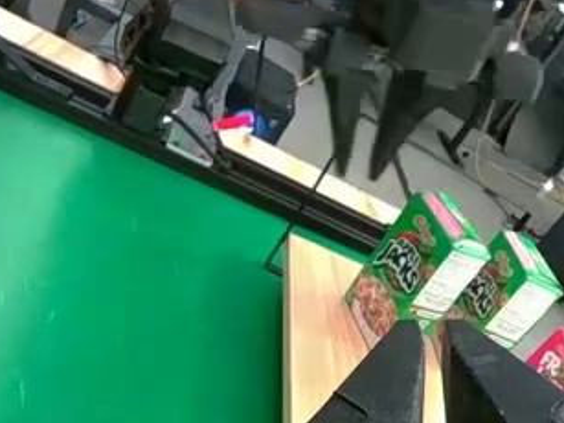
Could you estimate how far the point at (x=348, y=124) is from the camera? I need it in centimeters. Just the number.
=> 37
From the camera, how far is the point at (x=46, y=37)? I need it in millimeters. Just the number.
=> 744
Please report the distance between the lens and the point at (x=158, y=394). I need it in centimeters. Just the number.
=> 41
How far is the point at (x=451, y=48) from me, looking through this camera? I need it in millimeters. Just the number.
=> 305
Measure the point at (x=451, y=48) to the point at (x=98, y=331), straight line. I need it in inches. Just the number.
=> 12
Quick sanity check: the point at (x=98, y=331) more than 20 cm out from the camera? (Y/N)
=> Y
